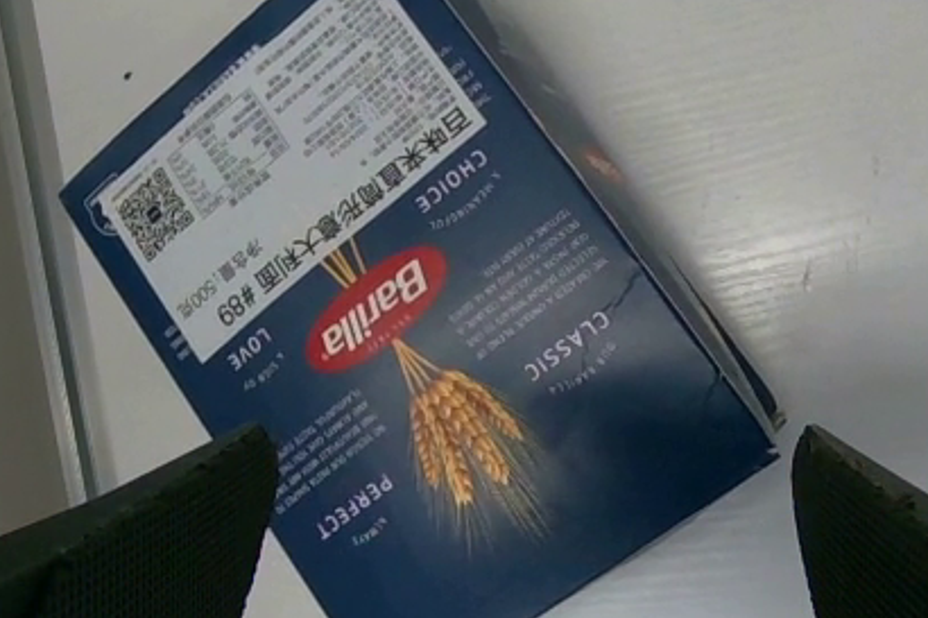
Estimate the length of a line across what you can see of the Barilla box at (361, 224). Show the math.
True size ~ 19.1 cm
Edges: (233, 32), (596, 577)
Apparent size = sqrt((596 - 233)**2 + (577 - 32)**2) = 655 px
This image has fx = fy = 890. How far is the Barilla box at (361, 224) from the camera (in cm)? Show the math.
Depth = focal length * true size / apparent size = 890 * 19.1 / 655 = 26.0 cm
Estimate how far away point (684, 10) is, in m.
0.302
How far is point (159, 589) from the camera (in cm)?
10.7
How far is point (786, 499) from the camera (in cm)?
29.9
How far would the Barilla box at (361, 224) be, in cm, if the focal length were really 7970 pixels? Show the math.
Depth = focal length * true size / apparent size = 7970 * 19.1 / 655 = 232.4 cm
